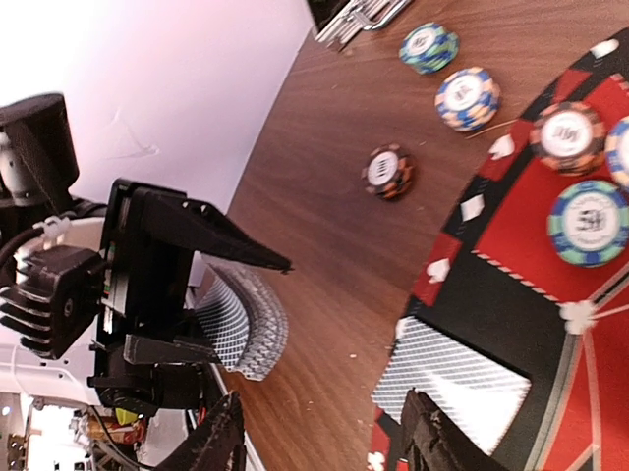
Question: Is the distance from the camera to point (x=531, y=158) greater than the distance to point (x=306, y=182)?
Answer: No

Question: Give me the range from the camera to point (x=281, y=43).
Answer: ~47.6 cm

Question: which is deeper point (x=372, y=448) or point (x=173, y=349)
Answer: Point (x=372, y=448)

Question: How far does point (x=415, y=59) lie from the point of view of this shot?
Answer: ~22.3 cm

